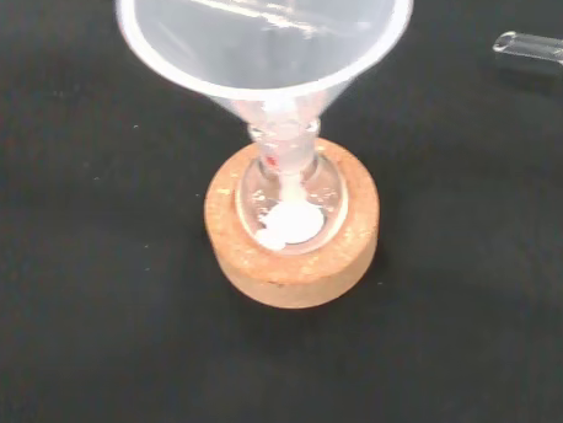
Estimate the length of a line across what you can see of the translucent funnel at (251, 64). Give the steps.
Actual span: about 7.1 cm
Edge pixels: (119, 21), (339, 93)
Span in pixels = sqrt((339 - 119)^2 + (93 - 21)^2) = 231 px
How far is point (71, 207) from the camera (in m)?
0.371
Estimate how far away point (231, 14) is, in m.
0.267
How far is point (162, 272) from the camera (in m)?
0.356
